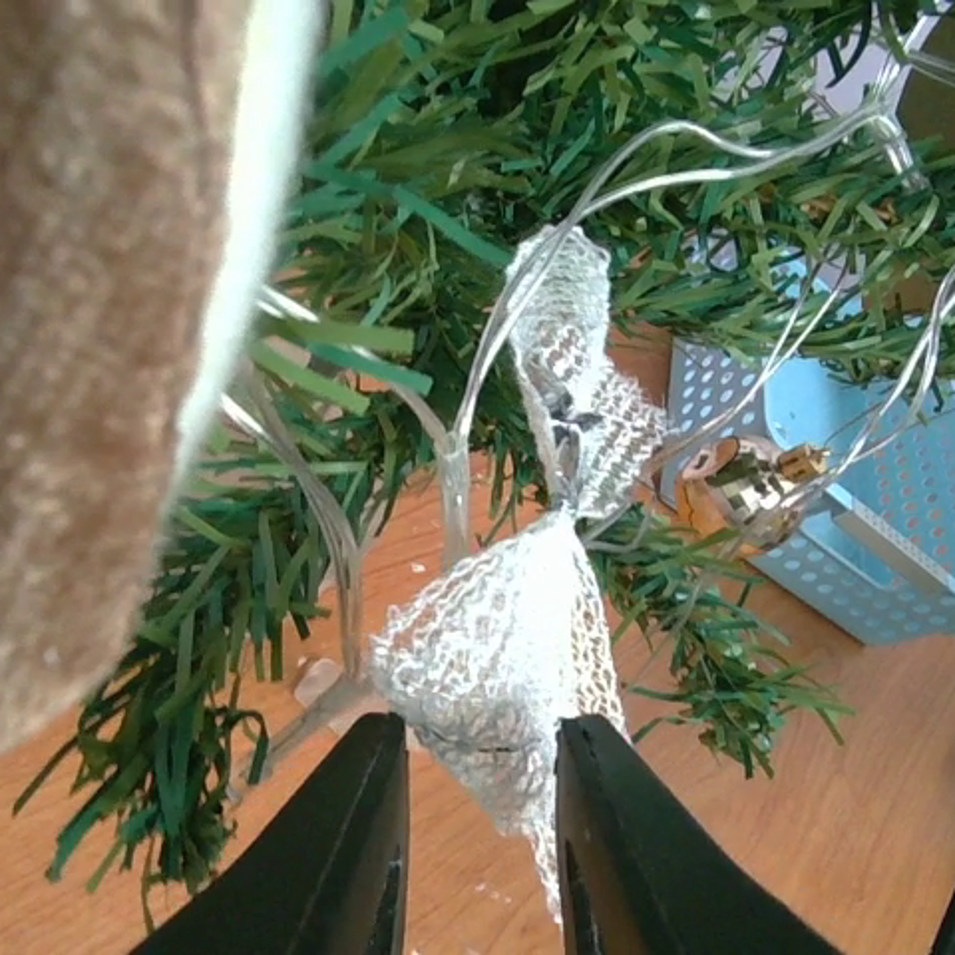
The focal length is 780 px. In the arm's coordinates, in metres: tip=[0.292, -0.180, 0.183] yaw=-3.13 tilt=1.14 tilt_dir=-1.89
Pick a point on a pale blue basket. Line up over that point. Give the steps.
Pale blue basket: at (892, 556)
Spot straight below the gripper: (451, 777)
Gap right in the image ≈ 0.324 m
Gap up in the image ≈ 0.172 m
Image right, in the arm's axes = (cos(yaw), sin(yaw)) = (cos(-3.13), sin(-3.13)) = (-1.000, -0.012)
Image up, in the arm's axes = (-sin(yaw), cos(yaw)) = (0.012, -1.000)
Move = gap right * image right + gap up * image up = 0.324 * (-1.000, -0.012) + 0.172 * (0.012, -1.000) = (-0.322, -0.176) m
New position = tip + move = (0.292, -0.180) + (-0.322, -0.176) = (-0.030, -0.356) m
Length of the move = sqrt((-0.322)^2 + (-0.176)^2) = 0.367 m
Lined up before the move (within 0.02 m)? 0.367 >= 0.02, so no
